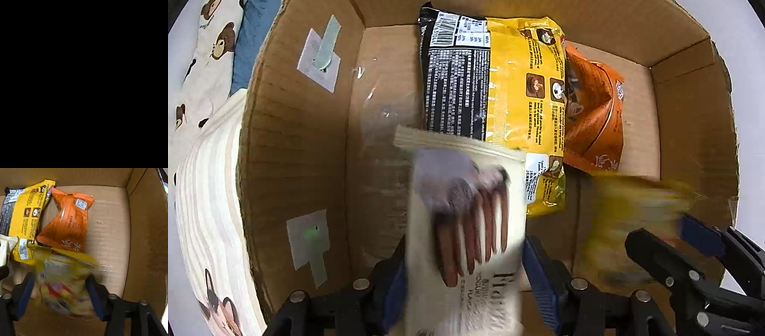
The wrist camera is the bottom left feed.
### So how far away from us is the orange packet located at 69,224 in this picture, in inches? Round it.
6

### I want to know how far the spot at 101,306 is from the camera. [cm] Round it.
8

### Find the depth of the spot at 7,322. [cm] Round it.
4

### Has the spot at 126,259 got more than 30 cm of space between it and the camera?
no

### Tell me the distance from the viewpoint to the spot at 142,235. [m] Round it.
0.14

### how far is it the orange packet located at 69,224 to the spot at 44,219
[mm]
54

